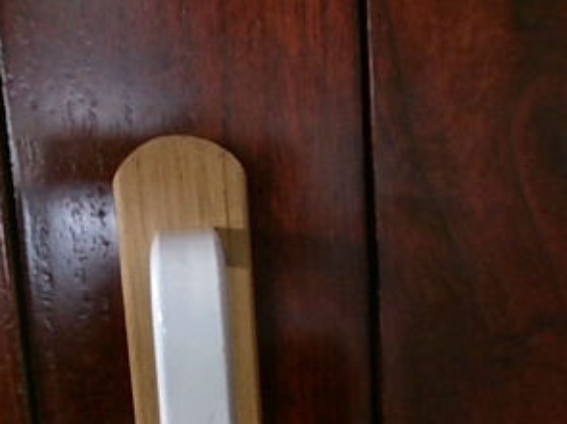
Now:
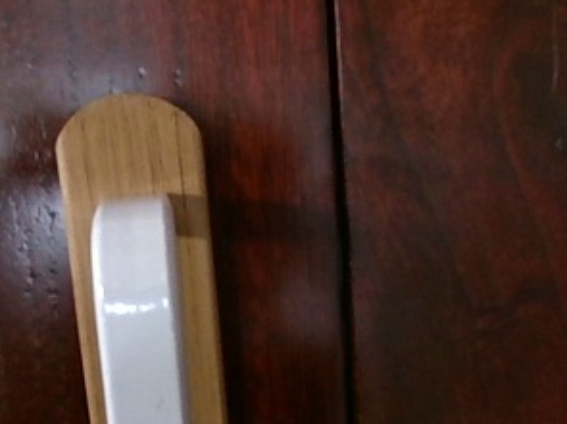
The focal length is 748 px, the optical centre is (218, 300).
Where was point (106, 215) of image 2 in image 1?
[163, 247]
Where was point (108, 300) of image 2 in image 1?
[165, 325]
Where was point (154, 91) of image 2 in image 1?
[203, 133]
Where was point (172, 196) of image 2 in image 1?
[218, 230]
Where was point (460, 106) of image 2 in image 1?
[482, 151]
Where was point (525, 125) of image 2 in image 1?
[541, 169]
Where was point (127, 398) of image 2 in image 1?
[180, 414]
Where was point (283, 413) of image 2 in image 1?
out of view
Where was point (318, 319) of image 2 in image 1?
[347, 343]
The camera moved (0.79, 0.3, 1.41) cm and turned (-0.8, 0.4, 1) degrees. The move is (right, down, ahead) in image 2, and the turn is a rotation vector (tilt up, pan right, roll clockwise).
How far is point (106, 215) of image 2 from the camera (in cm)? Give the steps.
Same point in image 1: (163, 247)
Lens distortion: small
With the camera's turn undone = (163, 247) rotated by (0.8, -0.4, -1) degrees = (157, 237)
Shift in x = 157 - 106 = 51 px
Pixels from centre = 157 - 218 = -61 px
Depth = (focal length × move right - pixels from centre × move ahead) / shift = (748 × 0.79 - (-61) × 1.41) / 51 = (590.92 - (-86.01)) / 51 = 676.93 / 51 = 13.3 cm
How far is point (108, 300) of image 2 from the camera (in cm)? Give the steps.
Same point in image 1: (165, 325)
Lens distortion: small
With the camera's turn undone = (165, 325) rotated by (0.8, -0.4, -1) degrees = (160, 316)
Shift in x = 160 - 108 = 52 px
Pixels from centre = 160 - 218 = -58 px
Depth = (focal length × move right - pixels from centre × move ahead) / shift = (748 × 0.79 - (-58) × 1.41) / 52 = (590.92 - (-81.78)) / 52 = 672.7 / 52 = 12.9 cm
